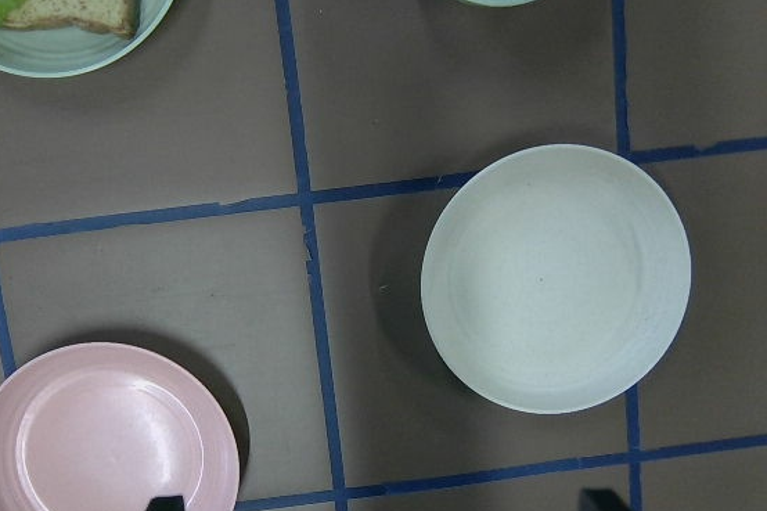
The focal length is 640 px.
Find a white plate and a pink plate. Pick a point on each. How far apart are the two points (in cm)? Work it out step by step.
White plate: pixel (555, 263), depth ≈ 49.3 cm
Pink plate: pixel (100, 427), depth ≈ 50.5 cm
Difference across the image ≈ 37.6 cm
Depth difference = 50.5 - 49.3 = 1.2 cm
Total distance = √(difference across the image² + depth difference²) = √(37.6² + 1.2²) = 37.6 cm
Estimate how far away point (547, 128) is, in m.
0.48
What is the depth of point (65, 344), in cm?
49.8
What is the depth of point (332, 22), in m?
0.47
